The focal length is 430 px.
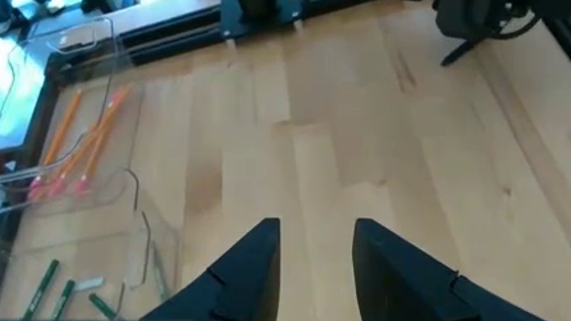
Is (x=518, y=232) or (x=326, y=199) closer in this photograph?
(x=518, y=232)

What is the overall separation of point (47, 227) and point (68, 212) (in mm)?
32

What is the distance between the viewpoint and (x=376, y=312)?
0.287 ft

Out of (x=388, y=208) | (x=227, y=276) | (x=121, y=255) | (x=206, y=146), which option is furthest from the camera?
(x=206, y=146)

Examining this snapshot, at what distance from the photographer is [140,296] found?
0.461 metres

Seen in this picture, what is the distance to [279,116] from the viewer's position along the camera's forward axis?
55.9 cm

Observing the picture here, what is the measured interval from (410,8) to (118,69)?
0.462m

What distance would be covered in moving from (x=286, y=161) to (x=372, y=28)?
0.792 feet

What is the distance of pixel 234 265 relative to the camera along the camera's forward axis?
0.077 metres

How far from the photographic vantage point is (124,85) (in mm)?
673

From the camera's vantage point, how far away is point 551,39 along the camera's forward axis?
0.521m

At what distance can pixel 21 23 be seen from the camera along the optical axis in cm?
261.7

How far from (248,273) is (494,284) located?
0.372 m

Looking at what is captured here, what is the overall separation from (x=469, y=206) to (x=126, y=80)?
1.745 feet

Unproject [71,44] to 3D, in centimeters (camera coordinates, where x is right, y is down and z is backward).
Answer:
(-37.8, -20.4, -75.2)

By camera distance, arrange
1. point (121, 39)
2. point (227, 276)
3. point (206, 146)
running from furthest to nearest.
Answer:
point (121, 39), point (206, 146), point (227, 276)

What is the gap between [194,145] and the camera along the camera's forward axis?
56.8 centimetres

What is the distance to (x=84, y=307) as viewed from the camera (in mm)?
471

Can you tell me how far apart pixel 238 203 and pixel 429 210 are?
0.688ft

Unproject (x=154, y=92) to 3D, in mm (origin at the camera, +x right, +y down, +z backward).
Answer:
(-199, -104, -652)

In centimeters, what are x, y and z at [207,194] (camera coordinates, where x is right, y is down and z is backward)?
(-9.4, 4.1, -51.6)

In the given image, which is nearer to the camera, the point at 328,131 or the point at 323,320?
the point at 323,320
